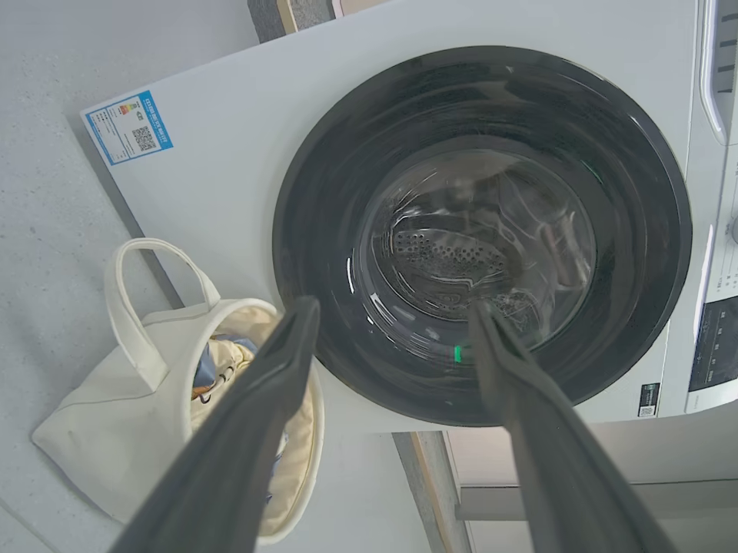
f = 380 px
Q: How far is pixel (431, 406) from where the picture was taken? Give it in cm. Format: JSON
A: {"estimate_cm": 55.6}
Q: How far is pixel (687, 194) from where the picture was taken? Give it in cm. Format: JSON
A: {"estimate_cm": 36.5}
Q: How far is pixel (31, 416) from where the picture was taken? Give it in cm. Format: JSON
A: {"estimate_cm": 44.0}
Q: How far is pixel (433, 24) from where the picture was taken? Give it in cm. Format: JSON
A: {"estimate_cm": 36.2}
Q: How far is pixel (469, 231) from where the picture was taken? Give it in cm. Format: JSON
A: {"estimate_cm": 50.3}
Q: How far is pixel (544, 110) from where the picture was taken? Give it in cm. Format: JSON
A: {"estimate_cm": 36.3}
